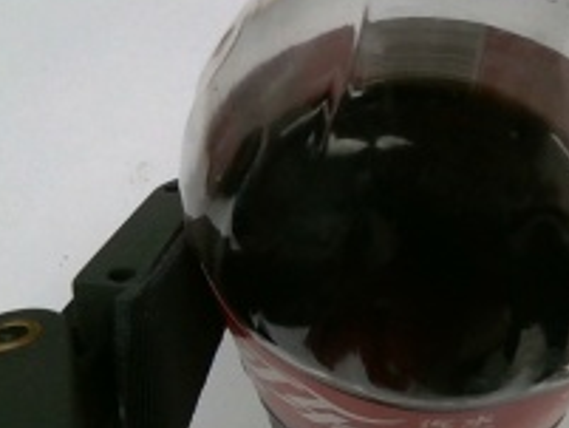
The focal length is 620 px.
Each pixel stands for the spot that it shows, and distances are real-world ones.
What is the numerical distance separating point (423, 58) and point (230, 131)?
0.026 metres

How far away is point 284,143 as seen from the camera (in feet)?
0.233

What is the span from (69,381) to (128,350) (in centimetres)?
1.1

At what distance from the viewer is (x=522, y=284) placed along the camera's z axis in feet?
0.217

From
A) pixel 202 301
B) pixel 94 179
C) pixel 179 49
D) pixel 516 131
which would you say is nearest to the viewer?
pixel 516 131

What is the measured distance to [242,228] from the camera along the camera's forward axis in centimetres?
7.6

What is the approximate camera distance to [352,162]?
6.7cm

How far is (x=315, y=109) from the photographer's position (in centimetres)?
6.9

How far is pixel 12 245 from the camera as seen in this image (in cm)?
23.3

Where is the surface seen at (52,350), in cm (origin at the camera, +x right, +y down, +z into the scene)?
(-2.5, 1.5, 7.1)

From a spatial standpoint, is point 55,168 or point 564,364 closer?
point 564,364

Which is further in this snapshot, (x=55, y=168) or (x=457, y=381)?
(x=55, y=168)

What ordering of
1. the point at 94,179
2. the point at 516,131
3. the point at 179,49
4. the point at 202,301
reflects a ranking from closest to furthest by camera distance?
the point at 516,131, the point at 202,301, the point at 94,179, the point at 179,49

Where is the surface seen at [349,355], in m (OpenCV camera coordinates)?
(0.008, 0.017, 0.072)

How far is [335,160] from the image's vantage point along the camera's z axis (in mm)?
68

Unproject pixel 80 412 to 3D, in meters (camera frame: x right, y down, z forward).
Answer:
(-0.020, 0.020, 0.064)

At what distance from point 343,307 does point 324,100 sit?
2.4 centimetres

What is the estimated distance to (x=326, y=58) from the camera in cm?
6.8

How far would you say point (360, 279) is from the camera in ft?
0.226

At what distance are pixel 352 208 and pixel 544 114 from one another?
0.076 ft

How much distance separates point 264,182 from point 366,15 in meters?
0.022

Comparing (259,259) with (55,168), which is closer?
(259,259)
